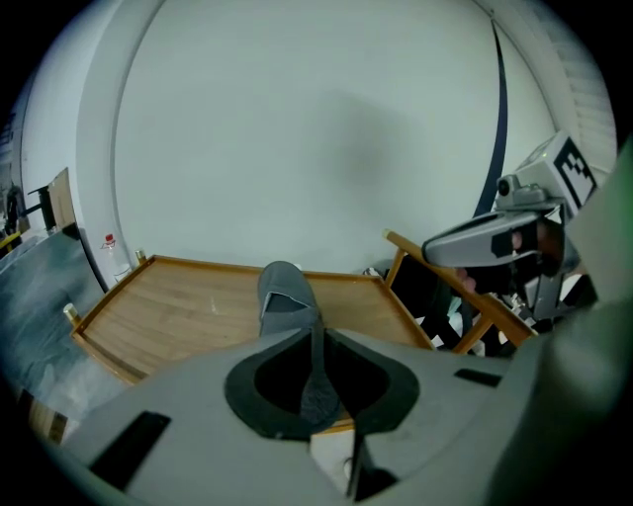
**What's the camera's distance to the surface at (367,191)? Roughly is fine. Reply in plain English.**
The range from the camera to the surface at (367,191) is 47 cm.

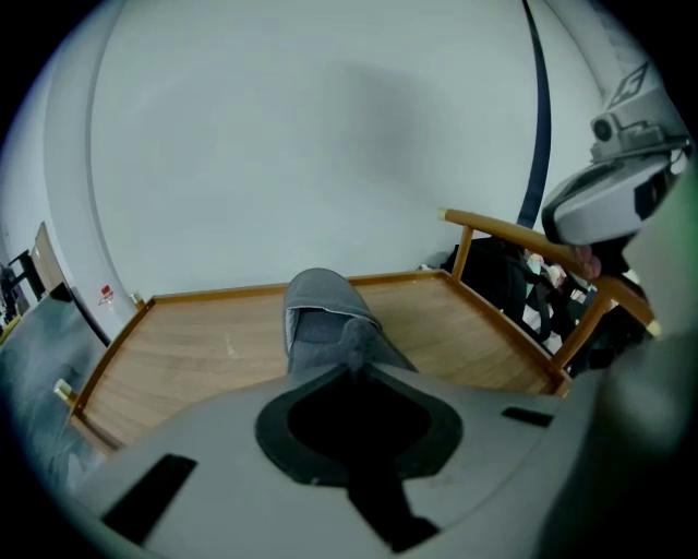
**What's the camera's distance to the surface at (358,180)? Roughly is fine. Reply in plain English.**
The range from the camera to the surface at (358,180) is 38 cm.

